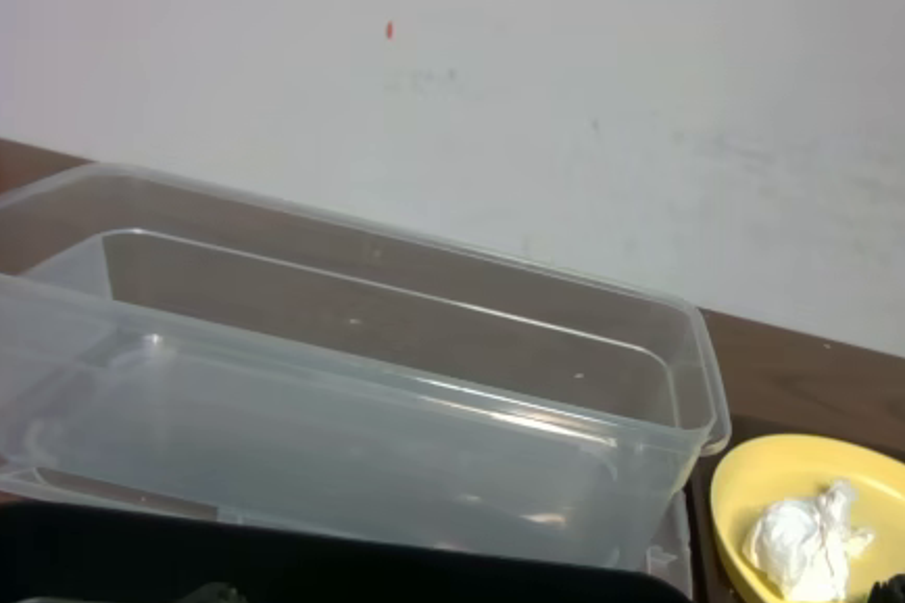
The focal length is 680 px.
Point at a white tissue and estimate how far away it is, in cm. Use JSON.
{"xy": [803, 541], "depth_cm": 32.5}
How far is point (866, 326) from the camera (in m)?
0.60
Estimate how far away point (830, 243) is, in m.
0.57
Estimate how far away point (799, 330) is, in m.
0.61
